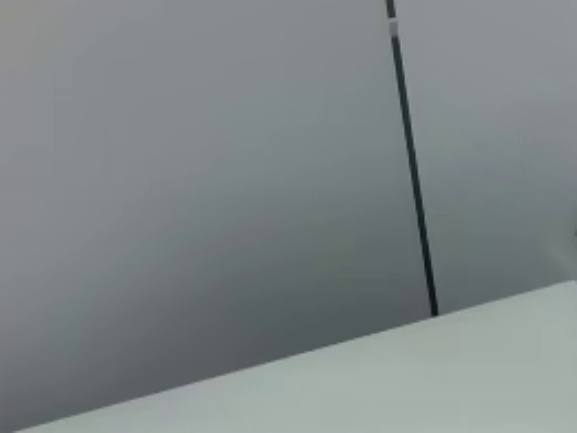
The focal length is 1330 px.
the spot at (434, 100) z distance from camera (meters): 0.884
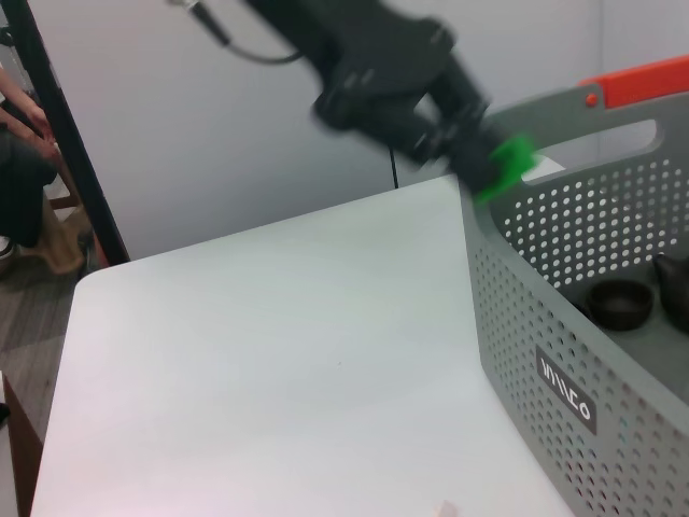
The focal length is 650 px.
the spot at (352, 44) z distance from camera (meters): 0.350
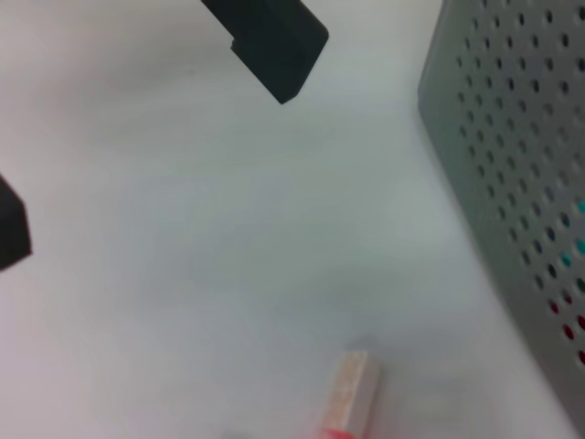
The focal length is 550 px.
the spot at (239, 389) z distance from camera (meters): 0.224
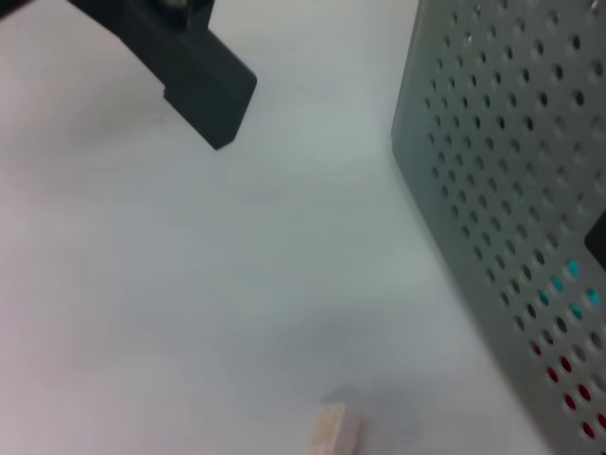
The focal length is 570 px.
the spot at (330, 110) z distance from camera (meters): 0.313
